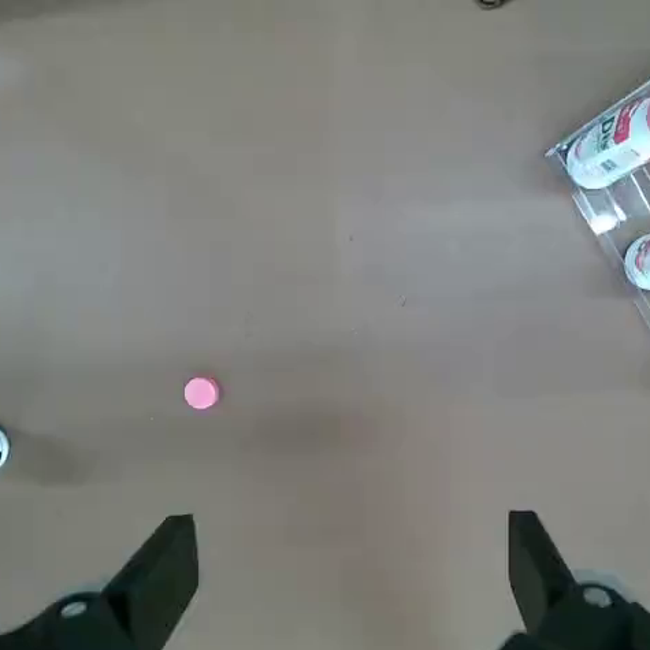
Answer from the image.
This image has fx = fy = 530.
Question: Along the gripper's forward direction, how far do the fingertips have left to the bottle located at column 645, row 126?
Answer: 32.0 cm

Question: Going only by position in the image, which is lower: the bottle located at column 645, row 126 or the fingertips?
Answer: the fingertips

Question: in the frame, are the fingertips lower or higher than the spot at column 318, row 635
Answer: higher

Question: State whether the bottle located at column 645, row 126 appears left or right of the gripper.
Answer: right

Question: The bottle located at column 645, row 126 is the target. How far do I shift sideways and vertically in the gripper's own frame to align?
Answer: right: 22.9 cm, then up: 19.4 cm

